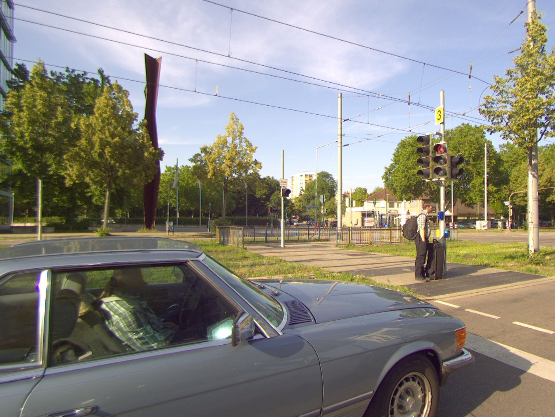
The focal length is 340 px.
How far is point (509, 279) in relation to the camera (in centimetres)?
721

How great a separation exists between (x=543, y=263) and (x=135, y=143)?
90.0 feet

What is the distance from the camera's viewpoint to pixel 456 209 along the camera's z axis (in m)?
76.4

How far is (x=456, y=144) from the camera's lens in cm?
5064

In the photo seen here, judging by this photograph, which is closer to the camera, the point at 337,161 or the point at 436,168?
the point at 436,168

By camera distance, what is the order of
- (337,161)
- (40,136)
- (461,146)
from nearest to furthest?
(40,136) < (337,161) < (461,146)

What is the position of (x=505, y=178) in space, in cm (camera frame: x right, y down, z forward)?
(4268, -545, 6115)

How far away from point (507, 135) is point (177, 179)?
57.9m

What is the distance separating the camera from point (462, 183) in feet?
169

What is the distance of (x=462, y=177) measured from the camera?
51251 mm

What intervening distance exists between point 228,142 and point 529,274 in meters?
24.9

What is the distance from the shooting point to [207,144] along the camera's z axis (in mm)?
31567

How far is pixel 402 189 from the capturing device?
184ft

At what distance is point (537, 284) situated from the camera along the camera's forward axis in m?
6.86

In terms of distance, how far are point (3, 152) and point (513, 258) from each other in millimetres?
17183

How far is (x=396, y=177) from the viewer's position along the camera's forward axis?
53019mm

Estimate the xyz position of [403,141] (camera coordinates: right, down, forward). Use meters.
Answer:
(19.99, -10.19, 52.68)

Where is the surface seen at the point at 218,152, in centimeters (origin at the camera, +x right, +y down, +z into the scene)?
(-546, -500, 3254)

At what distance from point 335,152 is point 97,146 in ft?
54.4

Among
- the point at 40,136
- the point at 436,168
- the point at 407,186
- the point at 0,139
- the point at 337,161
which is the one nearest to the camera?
the point at 436,168

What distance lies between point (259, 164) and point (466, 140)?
3509 cm

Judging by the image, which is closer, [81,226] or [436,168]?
[436,168]

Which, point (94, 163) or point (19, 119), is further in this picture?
point (94, 163)
